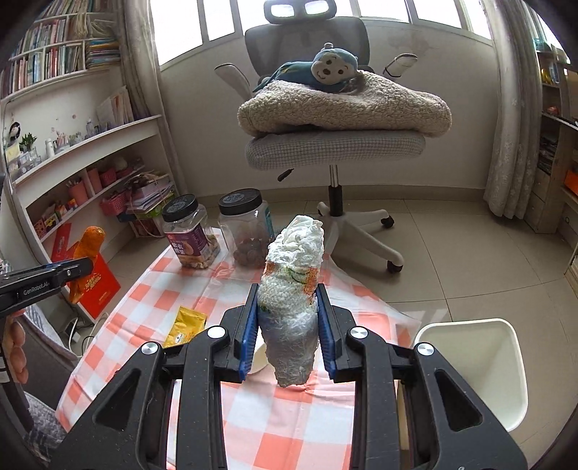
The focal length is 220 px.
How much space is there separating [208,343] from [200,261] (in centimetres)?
49.2

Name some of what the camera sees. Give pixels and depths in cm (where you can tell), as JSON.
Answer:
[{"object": "crumpled tissue wad", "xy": [293, 300], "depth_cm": 9.6}, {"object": "white bin", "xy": [481, 364]}]

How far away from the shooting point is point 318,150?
1.488ft

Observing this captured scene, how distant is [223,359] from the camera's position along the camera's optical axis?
0.217 ft

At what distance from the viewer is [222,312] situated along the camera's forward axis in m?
0.411

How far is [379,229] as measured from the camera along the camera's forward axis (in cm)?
100.9

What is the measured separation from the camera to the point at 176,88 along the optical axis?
1.061m

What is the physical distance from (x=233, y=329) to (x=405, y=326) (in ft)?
1.271

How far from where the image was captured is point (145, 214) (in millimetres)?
1164

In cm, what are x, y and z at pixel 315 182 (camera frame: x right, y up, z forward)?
(16.2, 33.1, 132.4)

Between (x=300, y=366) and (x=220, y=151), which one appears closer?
(x=300, y=366)

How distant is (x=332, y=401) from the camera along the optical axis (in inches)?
9.52

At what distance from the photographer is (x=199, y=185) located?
4.741 ft

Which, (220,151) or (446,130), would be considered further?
(220,151)

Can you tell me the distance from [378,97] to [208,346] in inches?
21.74

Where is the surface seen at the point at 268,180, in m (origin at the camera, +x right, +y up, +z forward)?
(-0.127, 0.348, 1.356)

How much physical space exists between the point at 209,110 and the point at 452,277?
1.516 meters

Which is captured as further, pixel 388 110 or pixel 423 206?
pixel 423 206
